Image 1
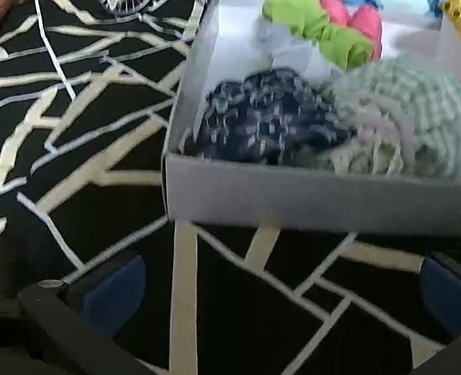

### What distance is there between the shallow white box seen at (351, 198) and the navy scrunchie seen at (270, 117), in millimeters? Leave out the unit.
48

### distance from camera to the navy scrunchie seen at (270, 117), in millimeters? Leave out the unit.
193

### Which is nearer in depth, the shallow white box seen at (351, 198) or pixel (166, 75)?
shallow white box seen at (351, 198)

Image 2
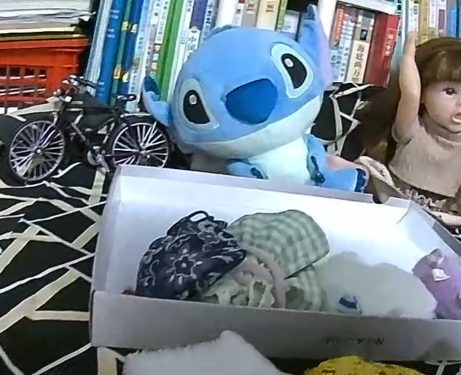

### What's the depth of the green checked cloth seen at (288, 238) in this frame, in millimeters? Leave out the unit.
309

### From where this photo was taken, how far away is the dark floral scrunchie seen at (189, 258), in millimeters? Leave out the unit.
271

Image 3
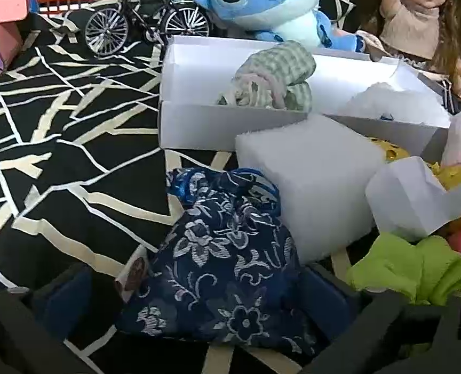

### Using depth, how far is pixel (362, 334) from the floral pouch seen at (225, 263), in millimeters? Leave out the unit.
73

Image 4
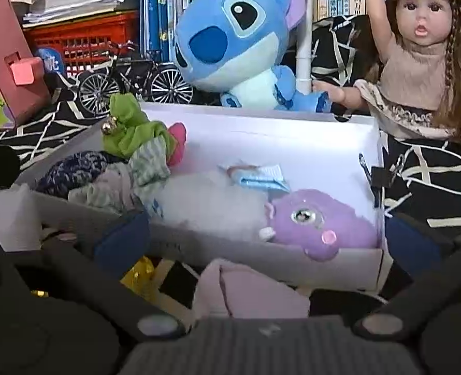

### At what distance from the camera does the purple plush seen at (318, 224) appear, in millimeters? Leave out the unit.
237

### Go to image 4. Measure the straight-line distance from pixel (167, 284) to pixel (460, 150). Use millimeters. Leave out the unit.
344

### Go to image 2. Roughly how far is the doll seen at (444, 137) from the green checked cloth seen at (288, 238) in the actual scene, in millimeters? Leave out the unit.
319

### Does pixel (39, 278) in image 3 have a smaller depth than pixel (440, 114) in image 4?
yes

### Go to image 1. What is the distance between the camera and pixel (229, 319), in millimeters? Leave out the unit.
167

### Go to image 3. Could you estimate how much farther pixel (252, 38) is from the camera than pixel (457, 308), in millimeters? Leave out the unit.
407

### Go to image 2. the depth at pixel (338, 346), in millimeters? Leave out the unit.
276

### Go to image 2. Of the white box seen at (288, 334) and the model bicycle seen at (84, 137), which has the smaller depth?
white box

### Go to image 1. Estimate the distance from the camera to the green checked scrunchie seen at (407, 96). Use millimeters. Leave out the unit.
207

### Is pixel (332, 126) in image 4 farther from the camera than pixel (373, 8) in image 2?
no

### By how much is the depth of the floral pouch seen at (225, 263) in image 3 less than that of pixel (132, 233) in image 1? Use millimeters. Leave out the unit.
52

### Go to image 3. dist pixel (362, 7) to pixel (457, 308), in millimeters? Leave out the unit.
568

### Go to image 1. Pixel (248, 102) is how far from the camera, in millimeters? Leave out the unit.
204

